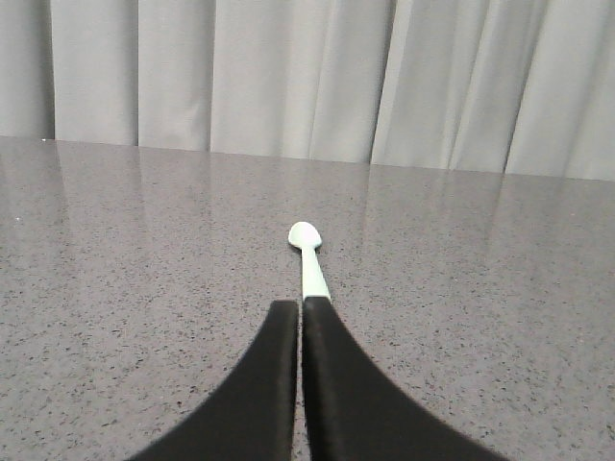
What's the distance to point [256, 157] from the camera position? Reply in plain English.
From the lens, point [256, 157] is about 78.9 cm away.
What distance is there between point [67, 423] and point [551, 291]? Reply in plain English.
Point [67, 423] and point [551, 291] sit about 38.2 cm from each other.
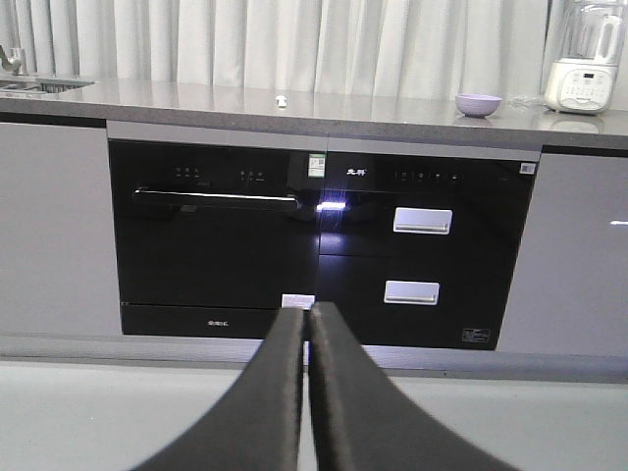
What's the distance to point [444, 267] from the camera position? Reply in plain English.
From the lens, point [444, 267] is about 145.7 cm away.
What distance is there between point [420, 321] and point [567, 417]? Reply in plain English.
Point [420, 321] and point [567, 417] sit about 49.0 cm from each other.
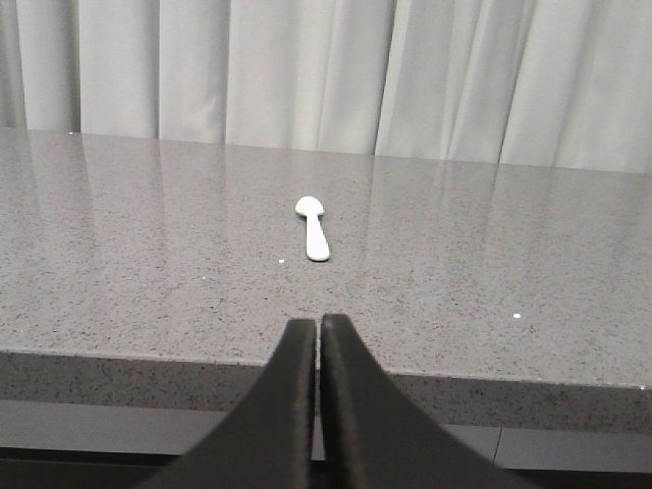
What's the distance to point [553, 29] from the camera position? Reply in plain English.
From the lens, point [553, 29] is about 83.9 cm away.
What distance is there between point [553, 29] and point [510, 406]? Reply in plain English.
Point [553, 29] and point [510, 406] sit about 72.3 cm from each other.
